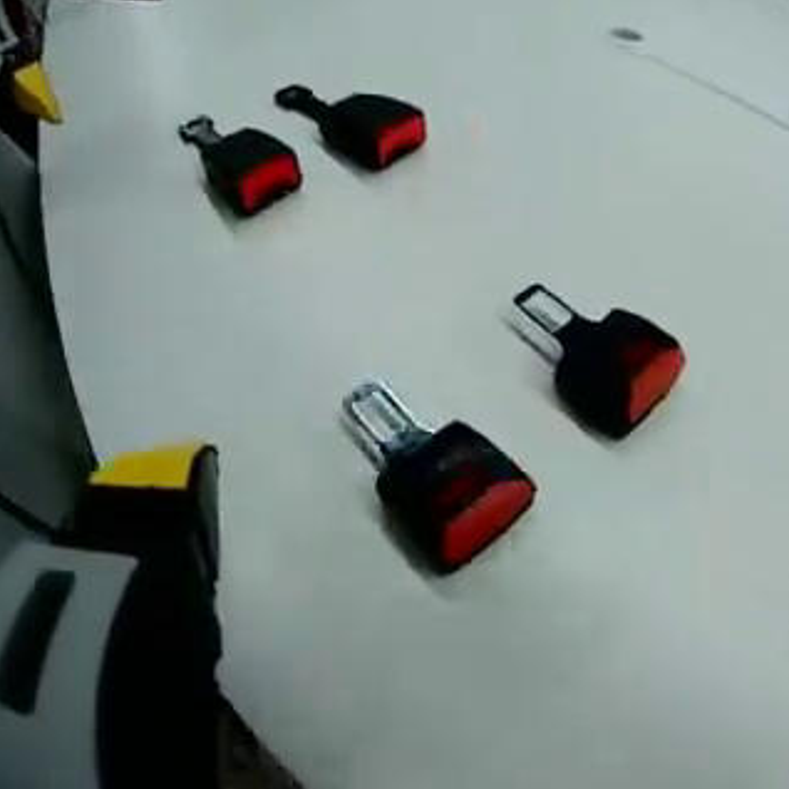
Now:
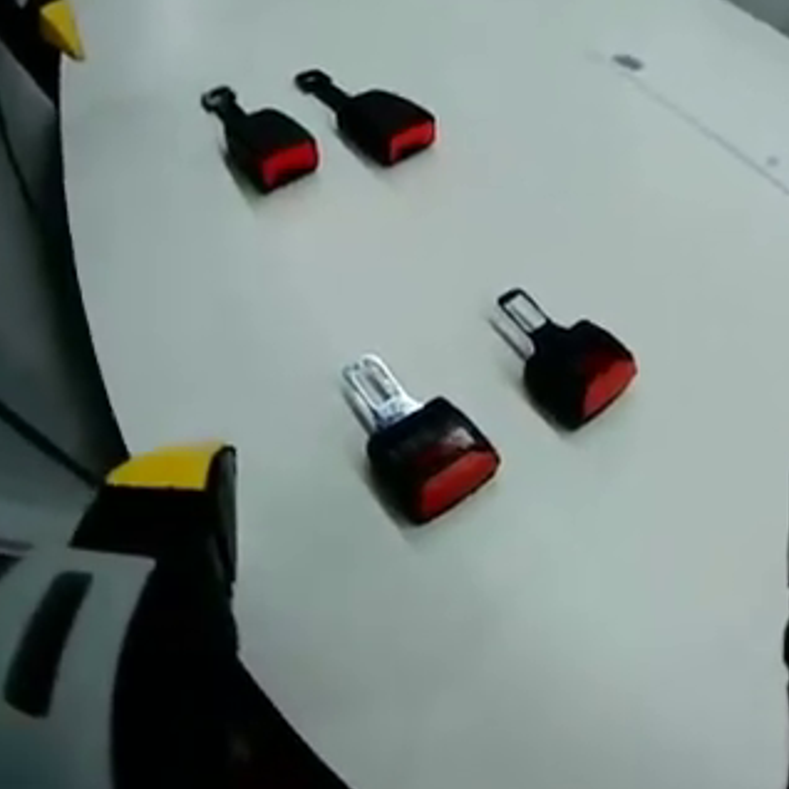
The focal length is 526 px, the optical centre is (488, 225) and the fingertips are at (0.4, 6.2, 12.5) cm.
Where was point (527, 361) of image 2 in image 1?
[556, 365]
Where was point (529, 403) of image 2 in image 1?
[564, 412]
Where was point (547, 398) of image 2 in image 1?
[584, 405]
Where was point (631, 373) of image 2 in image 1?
[679, 364]
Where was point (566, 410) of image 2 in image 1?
[609, 418]
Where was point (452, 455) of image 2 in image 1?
[478, 488]
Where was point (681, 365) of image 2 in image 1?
[729, 348]
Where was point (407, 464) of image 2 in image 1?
[427, 503]
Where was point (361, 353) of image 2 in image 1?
[362, 377]
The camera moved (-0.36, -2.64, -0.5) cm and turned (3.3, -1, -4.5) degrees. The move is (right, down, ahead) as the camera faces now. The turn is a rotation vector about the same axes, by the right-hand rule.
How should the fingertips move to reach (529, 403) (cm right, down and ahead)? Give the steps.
In image 1: (564, 412)
Lens distortion: too large to triangulate
Depth ≈ 27.0 cm
Right of the camera ≈ 2.2 cm
Down from the camera ≈ 9.5 cm
Offset = (right, down, depth) - fingertips = (2.2, 9.5, 27.0) - (0.4, 6.2, 12.5) = (1.8, 3.3, 14.5) cm
Between the fingers? no
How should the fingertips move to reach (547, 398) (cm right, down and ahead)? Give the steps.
In image 1: (584, 405)
Lens distortion: too large to triangulate
Depth ≈ 26.5 cm
Right of the camera ≈ 3.1 cm
Down from the camera ≈ 9.1 cm
Offset = (right, down, depth) - fingertips = (3.1, 9.1, 26.5) - (0.4, 6.2, 12.5) = (2.7, 2.9, 14.0) cm
Between the fingers? no
